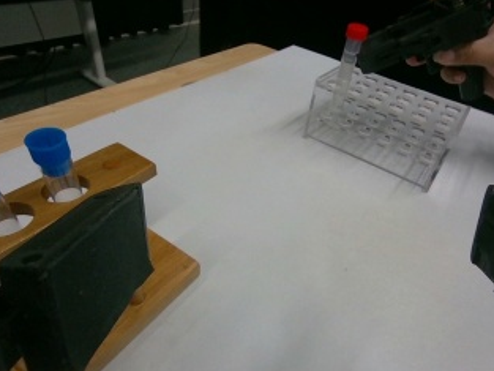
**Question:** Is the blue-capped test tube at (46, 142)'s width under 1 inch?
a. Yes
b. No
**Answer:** a

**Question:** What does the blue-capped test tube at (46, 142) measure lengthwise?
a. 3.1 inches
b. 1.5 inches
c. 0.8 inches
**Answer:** b

